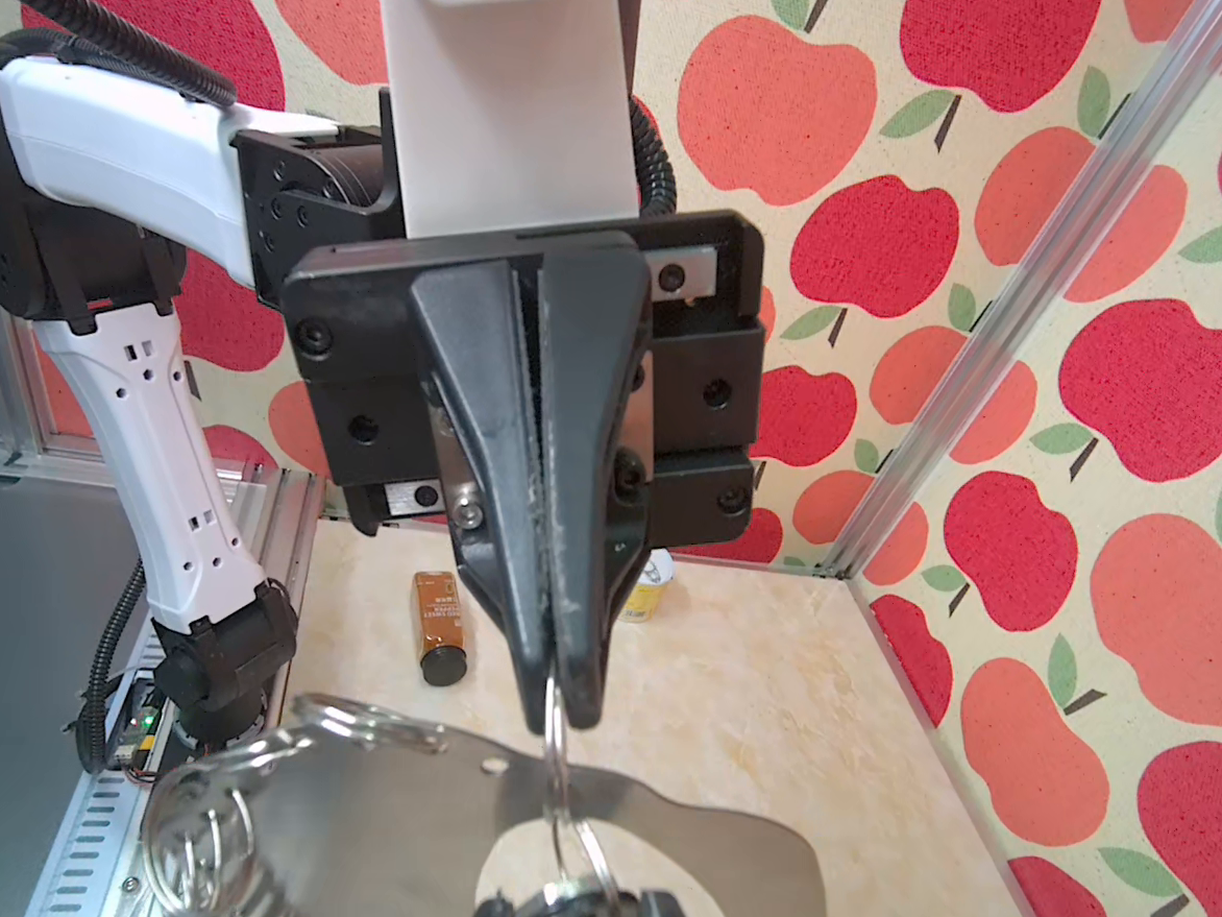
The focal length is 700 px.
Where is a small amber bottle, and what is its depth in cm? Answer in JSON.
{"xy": [448, 628], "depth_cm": 67.9}
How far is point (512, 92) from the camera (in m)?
0.14
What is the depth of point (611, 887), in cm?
10.3
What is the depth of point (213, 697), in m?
0.49
